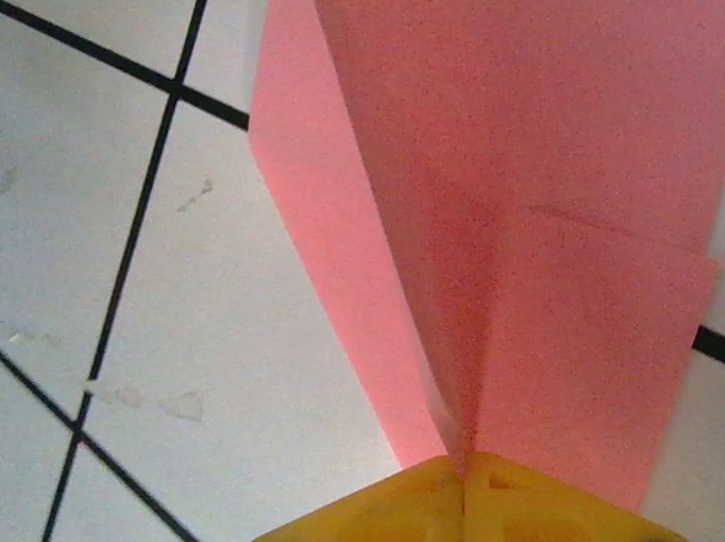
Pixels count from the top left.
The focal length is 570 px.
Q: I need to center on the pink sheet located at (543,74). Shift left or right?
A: Right.
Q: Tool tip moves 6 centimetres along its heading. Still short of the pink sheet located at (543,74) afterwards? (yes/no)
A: No.
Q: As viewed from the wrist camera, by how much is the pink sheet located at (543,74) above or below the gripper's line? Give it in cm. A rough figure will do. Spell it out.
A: Up: six centimetres.
